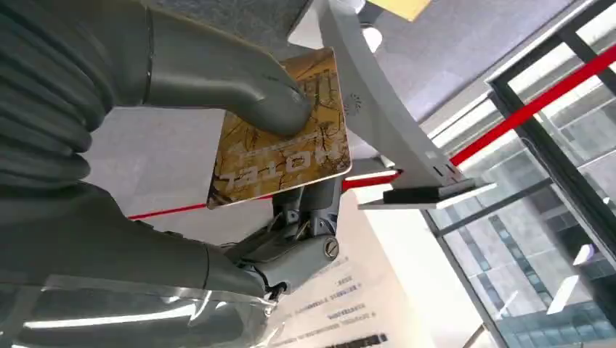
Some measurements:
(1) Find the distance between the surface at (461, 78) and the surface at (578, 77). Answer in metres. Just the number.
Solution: 1.5
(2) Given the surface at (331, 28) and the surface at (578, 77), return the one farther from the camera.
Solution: surface at (331, 28)
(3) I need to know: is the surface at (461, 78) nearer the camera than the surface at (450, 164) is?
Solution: Nope
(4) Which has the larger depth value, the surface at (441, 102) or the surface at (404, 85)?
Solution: surface at (441, 102)
